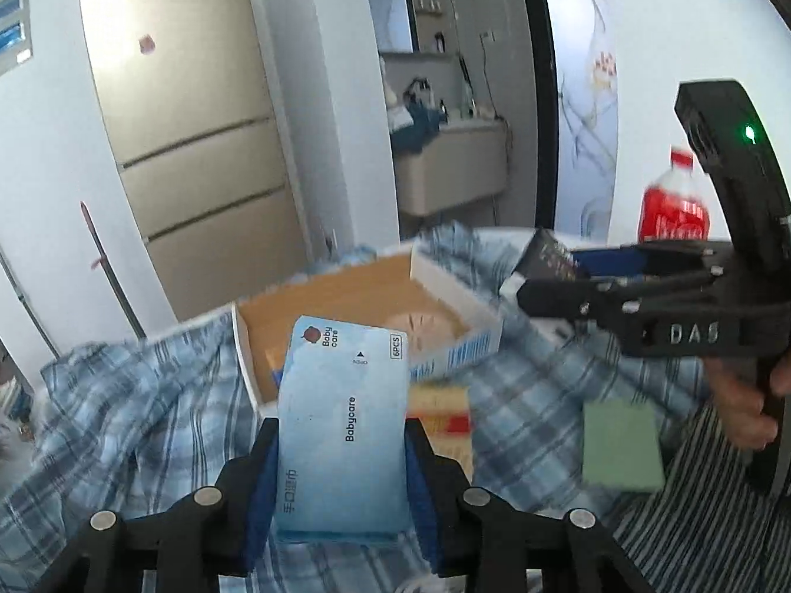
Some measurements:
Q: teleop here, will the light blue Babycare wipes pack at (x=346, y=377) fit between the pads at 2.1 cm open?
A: no
